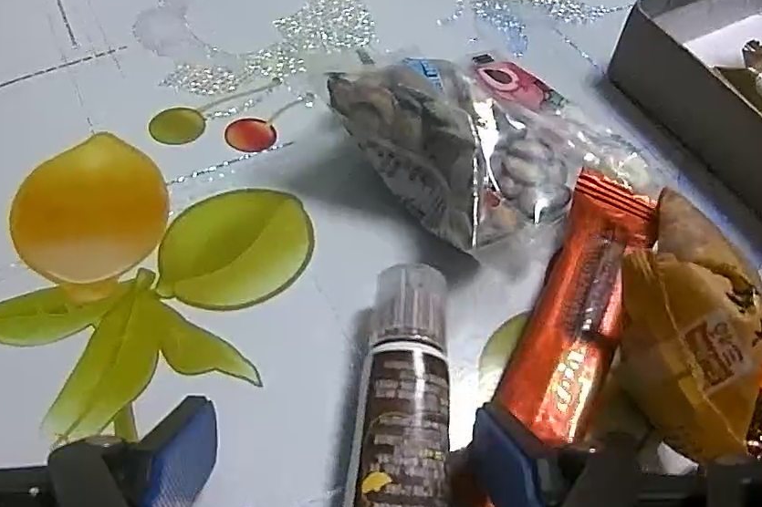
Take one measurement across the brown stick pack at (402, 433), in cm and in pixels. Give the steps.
Physical size ≈ 2.2 cm
Opposite edges: (354, 429), (449, 438)
Apparent size = √((449 − 354)² + (438 − 429)²) = 95 px
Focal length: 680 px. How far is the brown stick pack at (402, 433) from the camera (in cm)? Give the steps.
Distance = focal length × physical size / apparent size = 680 × 2.2 / 95 = 15.7 cm
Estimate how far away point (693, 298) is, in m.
0.159
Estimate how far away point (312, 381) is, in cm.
18.3
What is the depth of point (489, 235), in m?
0.200
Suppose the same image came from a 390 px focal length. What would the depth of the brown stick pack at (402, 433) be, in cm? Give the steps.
Distance = focal length × physical size / apparent size = 390 × 2.2 / 95 = 9.0 cm
